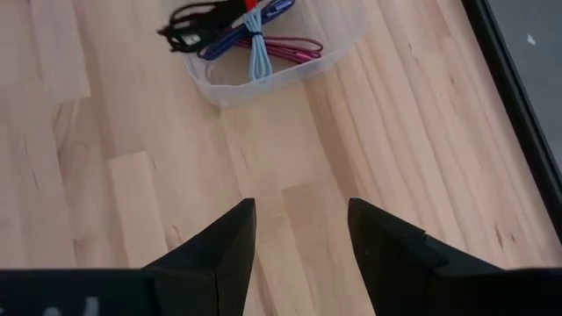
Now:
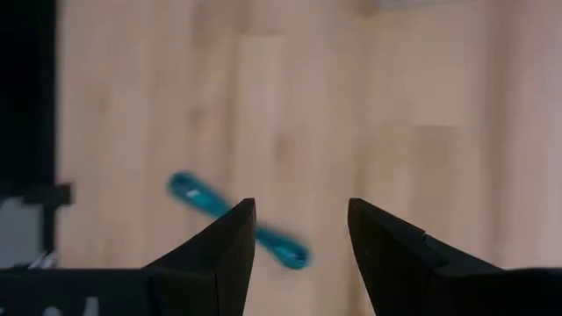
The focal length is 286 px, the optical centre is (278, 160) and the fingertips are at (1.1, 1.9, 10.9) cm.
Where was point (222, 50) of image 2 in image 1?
[94, 177]
